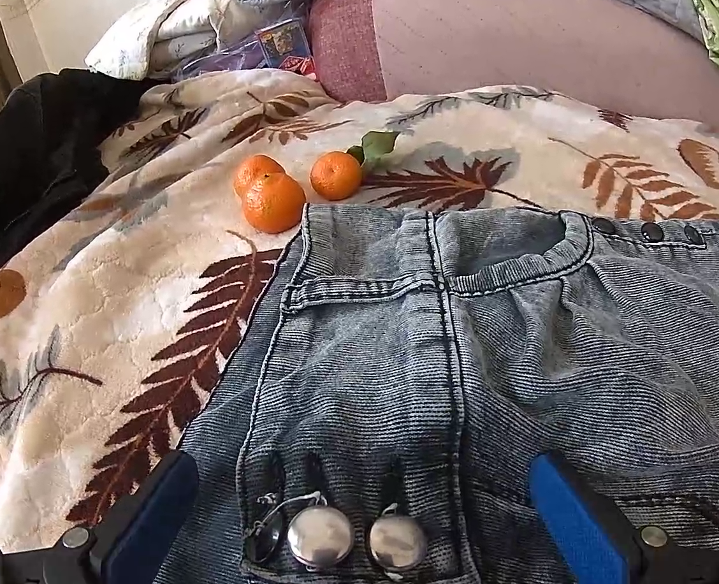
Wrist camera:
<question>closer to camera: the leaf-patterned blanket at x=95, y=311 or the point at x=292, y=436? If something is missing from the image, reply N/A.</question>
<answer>The point at x=292, y=436.</answer>
